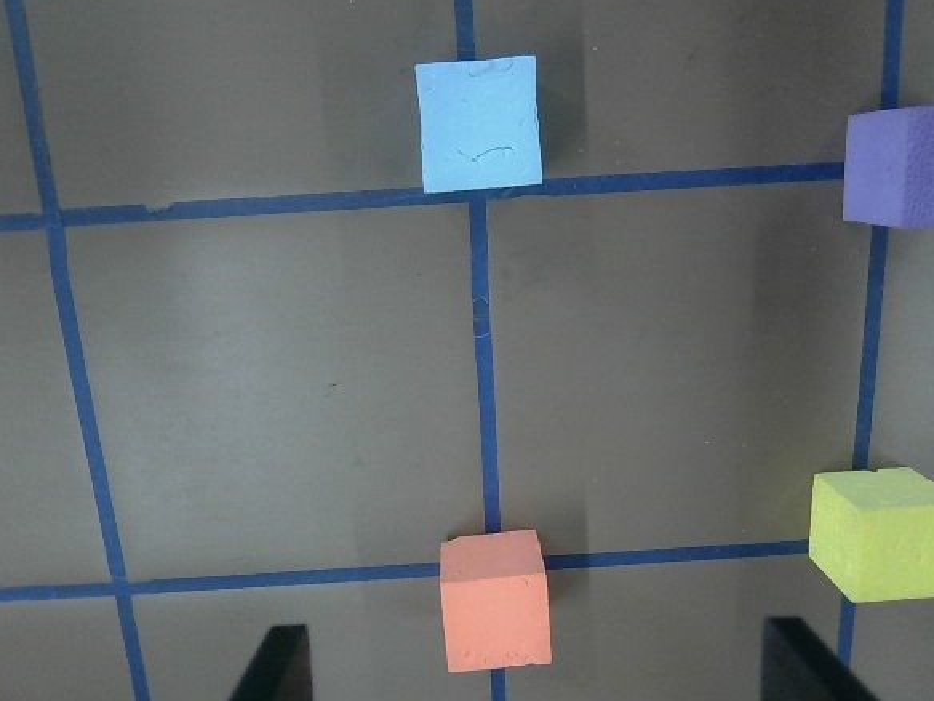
- Estimate how much forward motion is left before the fingertips draw even with the pale blue block. Measure in centimetres.
- Around 21.9cm.
- Tell me how to nudge the arm so it's aiming right at the pale blue block. Measure in centimetres.
- 1.1cm to the left, then 16.3cm up.
